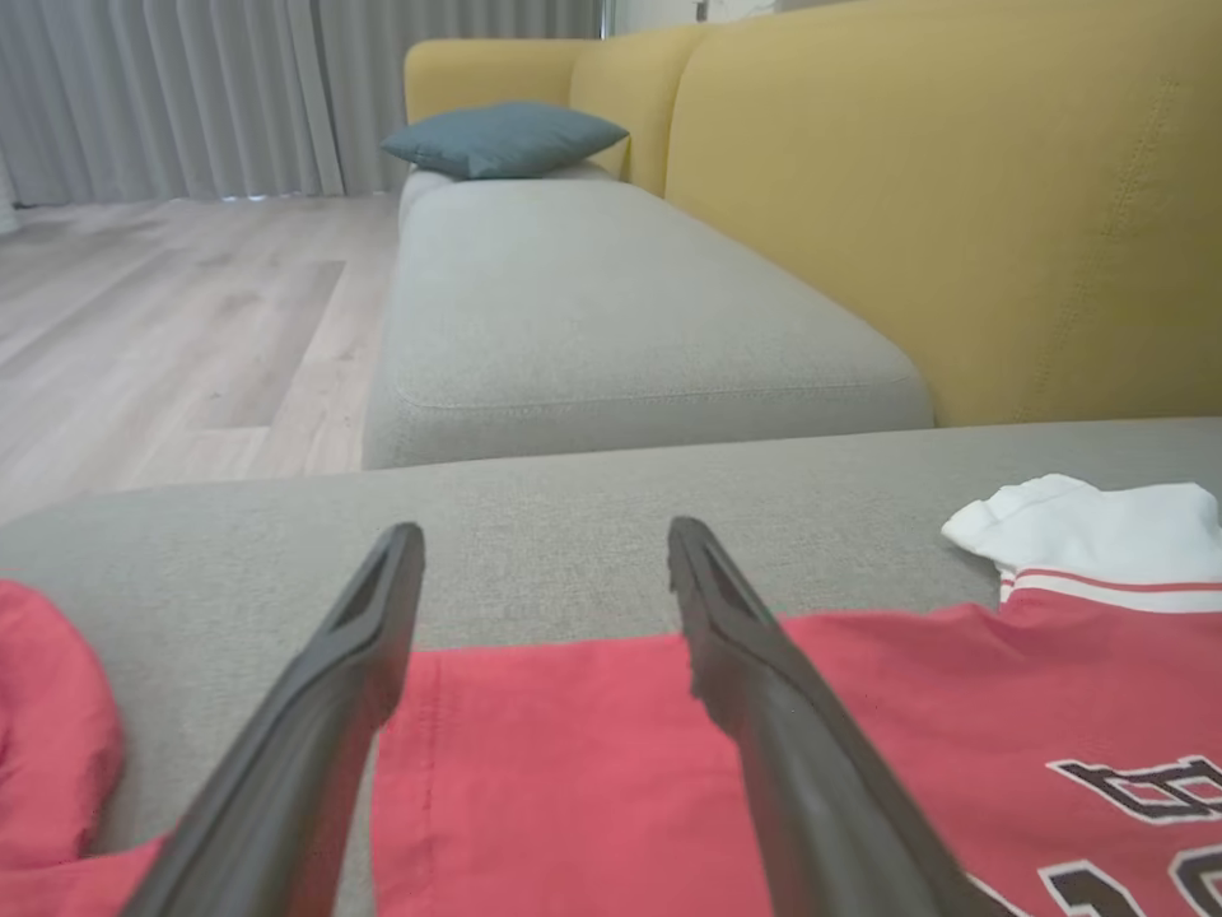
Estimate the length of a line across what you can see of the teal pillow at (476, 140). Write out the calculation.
Actual size ≈ 61.5 cm
Edge pixels: (387, 140), (620, 140)
Size in the image = 620 - 387 = 233 px
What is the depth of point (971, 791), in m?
0.196
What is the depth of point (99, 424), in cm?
119.7
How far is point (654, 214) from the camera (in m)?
1.135
